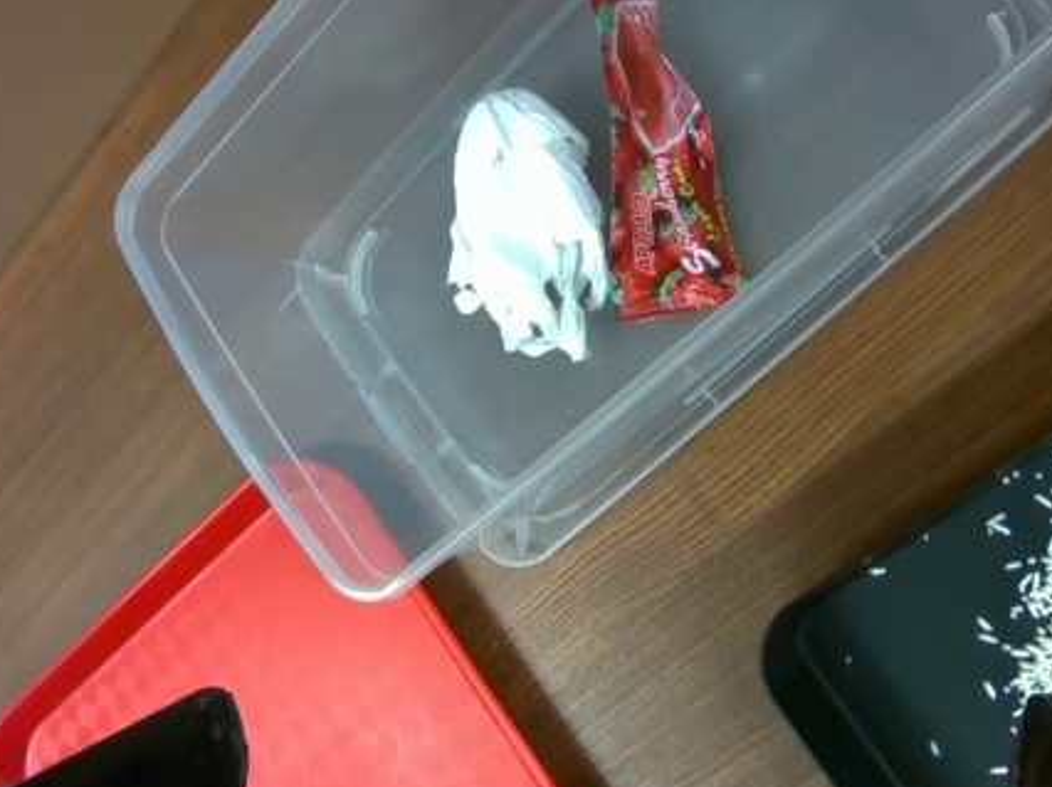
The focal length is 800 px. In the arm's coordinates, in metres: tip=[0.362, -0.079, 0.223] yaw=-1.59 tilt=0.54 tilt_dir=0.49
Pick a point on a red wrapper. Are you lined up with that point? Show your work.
Red wrapper: at (675, 262)
Going straight down, the gripper lands at: (794, 543)
Error right in the image ≈ -0.043 m
Error up in the image ≈ 0.109 m
Image right, in the arm's axes = (cos(yaw), sin(yaw)) = (cos(-1.59), sin(-1.59)) = (-0.019, -1.000)
Image up, in the arm's axes = (-sin(yaw), cos(yaw)) = (1.000, -0.019)
Move = error right × image right + error up × image up = -0.043 × (-0.019, -1.000) + 0.109 × (1.000, -0.019) = (0.110, 0.041) m
Goal = tip + move = (0.362, -0.079) + (0.110, 0.041) = (0.472, -0.038) m
Distance to move = √(0.110² + 0.041²) = 0.117 m
Lined up (within 0.02 m)? 0.117 ≥ 0.02, so no
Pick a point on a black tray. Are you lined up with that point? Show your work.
Black tray: at (877, 659)
Going straight down, the gripper lands at: (794, 543)
Error right in the image ≈ 0.032 m
Error up in the image ≈ -0.042 m
Image right, in the arm's axes = (cos(yaw), sin(yaw)) = (cos(-1.59), sin(-1.59)) = (-0.019, -1.000)
Image up, in the arm's axes = (-sin(yaw), cos(yaw)) = (1.000, -0.019)
Move = error right × image right + error up × image up = 0.032 × (-0.019, -1.000) + (-0.042) × (1.000, -0.019) = (-0.043, -0.031) m
Goal = tip + move = (0.362, -0.079) + (-0.043, -0.031) = (0.319, -0.110) m
Distance to move = √((-0.043)² + (-0.031)²) = 0.053 m
Lined up (within 0.02 m)? 0.053 ≥ 0.02, so no
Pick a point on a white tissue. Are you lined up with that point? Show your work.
White tissue: at (527, 208)
Going straight down, the gripper lands at: (794, 543)
Error right in the image ≈ -0.102 m
Error up in the image ≈ 0.133 m
Image right, in the arm's axes = (cos(yaw), sin(yaw)) = (cos(-1.59), sin(-1.59)) = (-0.019, -1.000)
Image up, in the arm's axes = (-sin(yaw), cos(yaw)) = (1.000, -0.019)
Move = error right × image right + error up × image up = -0.102 × (-0.019, -1.000) + 0.133 × (1.000, -0.019) = (0.135, 0.099) m
Goal = tip + move = (0.362, -0.079) + (0.135, 0.099) = (0.497, 0.020) m
Distance to move = √(0.135² + 0.099²) = 0.167 m
Lined up (within 0.02 m)? 0.167 ≥ 0.02, so no
